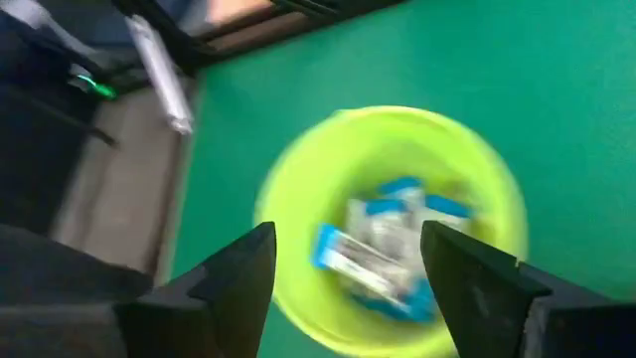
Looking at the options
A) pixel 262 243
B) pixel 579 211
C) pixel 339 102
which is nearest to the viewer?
pixel 262 243

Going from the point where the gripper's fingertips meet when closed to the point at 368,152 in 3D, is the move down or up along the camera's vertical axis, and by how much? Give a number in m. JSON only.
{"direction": "up", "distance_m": 0.040}

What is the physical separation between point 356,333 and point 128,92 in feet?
1.95

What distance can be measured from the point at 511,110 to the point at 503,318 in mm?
283

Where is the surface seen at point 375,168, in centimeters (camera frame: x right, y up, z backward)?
(4.2, 1.0, -27.1)

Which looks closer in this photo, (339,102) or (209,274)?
(209,274)

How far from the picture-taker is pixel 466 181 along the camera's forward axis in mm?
191

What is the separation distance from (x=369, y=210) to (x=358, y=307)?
75 millimetres

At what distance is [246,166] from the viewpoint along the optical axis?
39.0cm

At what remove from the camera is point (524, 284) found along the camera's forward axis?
64 millimetres

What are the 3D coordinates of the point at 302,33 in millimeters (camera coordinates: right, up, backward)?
(-31, 205, -448)

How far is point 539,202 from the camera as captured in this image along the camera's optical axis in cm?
25.9

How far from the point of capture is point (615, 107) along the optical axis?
0.27 m

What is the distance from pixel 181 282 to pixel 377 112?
17.5cm

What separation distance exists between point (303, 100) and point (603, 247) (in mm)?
318

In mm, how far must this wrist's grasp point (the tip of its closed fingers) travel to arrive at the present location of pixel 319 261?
148

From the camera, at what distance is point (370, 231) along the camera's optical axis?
0.25 meters

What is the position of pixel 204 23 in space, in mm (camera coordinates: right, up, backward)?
(-202, 263, -537)

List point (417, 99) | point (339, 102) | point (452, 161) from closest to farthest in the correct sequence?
point (452, 161) → point (417, 99) → point (339, 102)

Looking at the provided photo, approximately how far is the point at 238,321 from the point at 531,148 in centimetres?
29.2

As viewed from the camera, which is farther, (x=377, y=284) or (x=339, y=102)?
(x=339, y=102)

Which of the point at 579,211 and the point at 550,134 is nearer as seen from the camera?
the point at 579,211

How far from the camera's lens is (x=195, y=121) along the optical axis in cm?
46.3

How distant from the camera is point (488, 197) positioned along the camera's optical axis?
169 millimetres

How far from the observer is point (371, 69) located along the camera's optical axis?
0.38 meters

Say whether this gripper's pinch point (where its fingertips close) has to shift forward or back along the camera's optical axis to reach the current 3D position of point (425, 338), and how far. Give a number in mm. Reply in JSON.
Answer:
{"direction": "forward", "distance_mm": 41}

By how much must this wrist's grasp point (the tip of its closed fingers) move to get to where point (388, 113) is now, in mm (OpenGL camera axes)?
(31, 62, -102)
